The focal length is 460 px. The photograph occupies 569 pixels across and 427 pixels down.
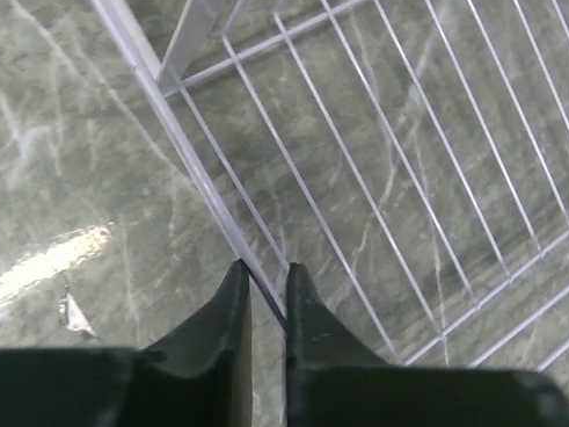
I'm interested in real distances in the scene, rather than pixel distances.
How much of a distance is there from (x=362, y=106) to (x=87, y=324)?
0.196 m

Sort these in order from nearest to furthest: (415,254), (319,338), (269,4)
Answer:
(319,338), (269,4), (415,254)

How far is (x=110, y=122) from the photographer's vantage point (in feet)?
0.778

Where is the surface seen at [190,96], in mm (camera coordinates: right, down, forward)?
(-51, -63, 248)

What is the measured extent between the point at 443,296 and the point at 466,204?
0.062 metres

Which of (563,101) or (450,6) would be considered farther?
(563,101)

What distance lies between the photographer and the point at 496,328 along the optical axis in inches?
11.78

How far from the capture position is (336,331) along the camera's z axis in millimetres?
88

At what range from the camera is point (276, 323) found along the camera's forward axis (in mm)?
92

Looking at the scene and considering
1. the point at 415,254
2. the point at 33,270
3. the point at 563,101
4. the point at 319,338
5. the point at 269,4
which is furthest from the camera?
the point at 563,101

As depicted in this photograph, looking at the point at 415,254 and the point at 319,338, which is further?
the point at 415,254

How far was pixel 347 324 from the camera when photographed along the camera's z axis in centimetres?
27.1

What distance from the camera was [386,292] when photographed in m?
0.278

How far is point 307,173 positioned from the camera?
0.265 m

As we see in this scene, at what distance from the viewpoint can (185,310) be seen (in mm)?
246

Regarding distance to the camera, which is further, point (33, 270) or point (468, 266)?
point (468, 266)

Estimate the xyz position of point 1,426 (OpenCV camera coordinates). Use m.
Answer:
(-0.019, 0.014, 0.031)

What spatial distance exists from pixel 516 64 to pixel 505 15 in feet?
0.110

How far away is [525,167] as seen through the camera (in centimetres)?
30.6

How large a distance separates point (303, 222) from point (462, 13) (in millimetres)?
175

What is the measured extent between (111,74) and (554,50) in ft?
0.964

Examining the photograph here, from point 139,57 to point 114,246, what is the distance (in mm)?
100

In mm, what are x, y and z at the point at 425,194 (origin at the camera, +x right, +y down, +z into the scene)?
(90, -12, 286)
